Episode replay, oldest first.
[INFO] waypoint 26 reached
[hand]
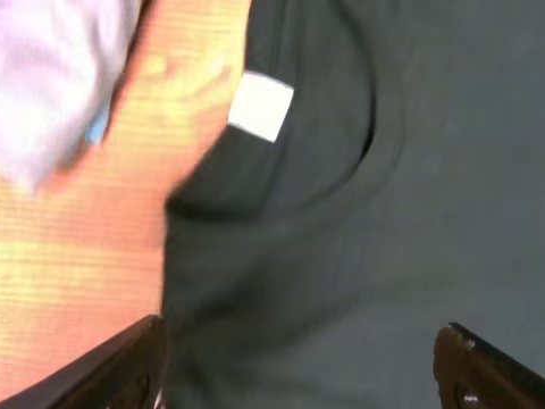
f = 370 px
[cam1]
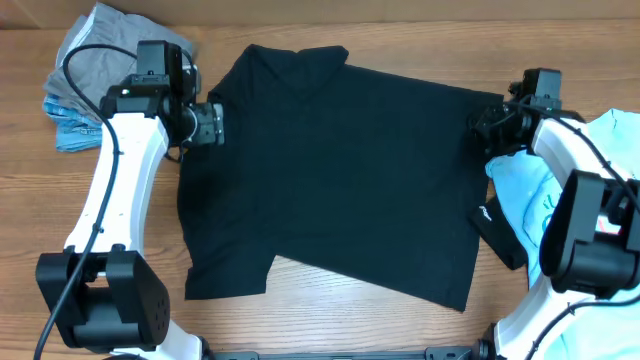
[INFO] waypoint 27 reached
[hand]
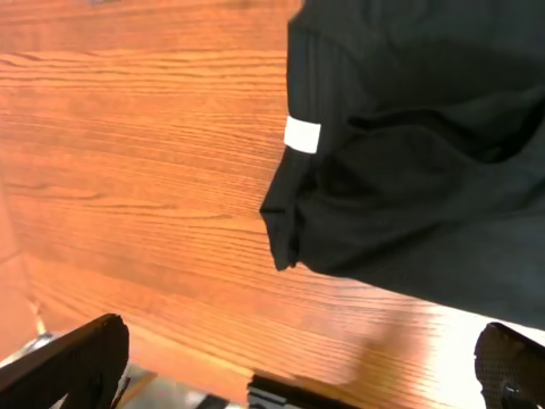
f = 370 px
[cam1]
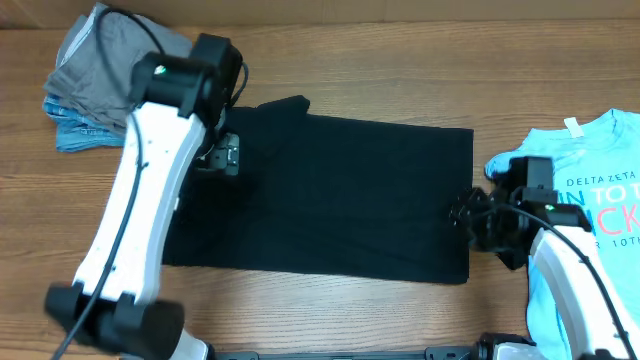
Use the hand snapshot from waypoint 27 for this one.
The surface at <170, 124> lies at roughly 39 cm from the camera.
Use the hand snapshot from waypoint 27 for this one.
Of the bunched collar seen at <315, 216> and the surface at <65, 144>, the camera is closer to the bunched collar seen at <315, 216>.
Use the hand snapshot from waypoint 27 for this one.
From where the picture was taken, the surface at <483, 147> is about 25 cm away.
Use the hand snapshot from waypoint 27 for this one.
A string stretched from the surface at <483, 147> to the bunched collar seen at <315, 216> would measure 15 cm.
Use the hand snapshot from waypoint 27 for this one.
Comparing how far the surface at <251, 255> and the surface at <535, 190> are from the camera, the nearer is the surface at <535, 190>.
